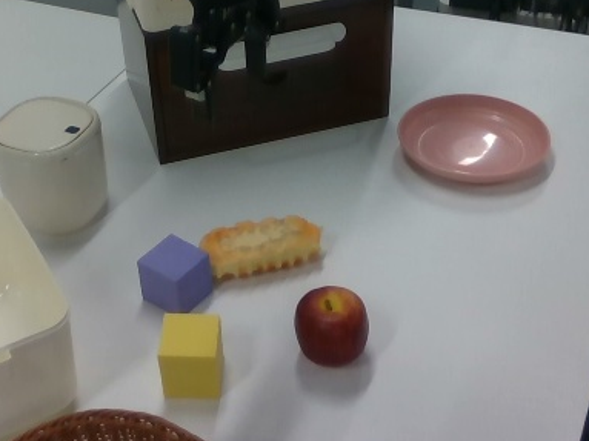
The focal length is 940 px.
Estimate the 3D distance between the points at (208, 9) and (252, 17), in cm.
6.2
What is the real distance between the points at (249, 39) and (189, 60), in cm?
12.3
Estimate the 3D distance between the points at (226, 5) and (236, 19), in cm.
4.4
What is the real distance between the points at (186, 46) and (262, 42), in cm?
12.7
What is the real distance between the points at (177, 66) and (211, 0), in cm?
6.9
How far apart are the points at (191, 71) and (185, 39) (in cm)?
3.0
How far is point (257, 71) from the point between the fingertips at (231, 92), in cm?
4.4
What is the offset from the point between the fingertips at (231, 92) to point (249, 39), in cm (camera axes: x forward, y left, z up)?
1.1, -1.9, 5.4
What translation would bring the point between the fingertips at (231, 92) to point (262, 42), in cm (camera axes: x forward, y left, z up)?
0.6, -3.1, 5.1
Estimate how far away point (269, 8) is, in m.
0.924
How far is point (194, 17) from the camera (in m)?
0.851
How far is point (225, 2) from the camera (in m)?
0.831
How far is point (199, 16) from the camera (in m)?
0.849
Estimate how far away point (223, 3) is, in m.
0.833
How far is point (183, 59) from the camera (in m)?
0.839
